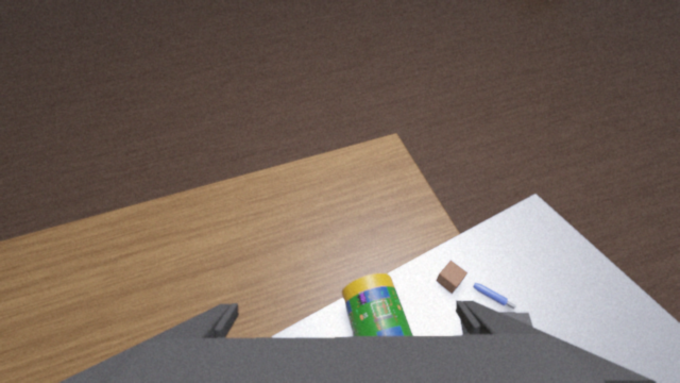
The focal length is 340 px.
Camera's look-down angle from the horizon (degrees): 53
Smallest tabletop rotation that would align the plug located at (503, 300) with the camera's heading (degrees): 52
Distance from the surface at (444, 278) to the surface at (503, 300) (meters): 0.072
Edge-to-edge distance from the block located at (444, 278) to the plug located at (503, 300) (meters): 0.012
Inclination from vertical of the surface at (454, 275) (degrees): 90
